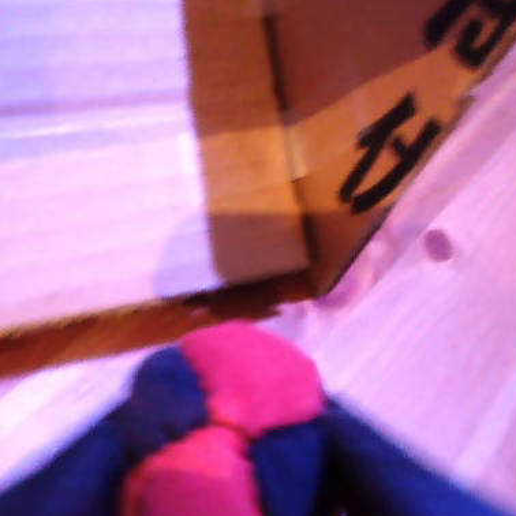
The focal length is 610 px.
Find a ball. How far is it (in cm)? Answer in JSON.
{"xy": [231, 478], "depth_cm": 8.8}
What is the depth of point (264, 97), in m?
0.17
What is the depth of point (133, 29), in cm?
16.0
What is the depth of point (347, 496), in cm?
9.9
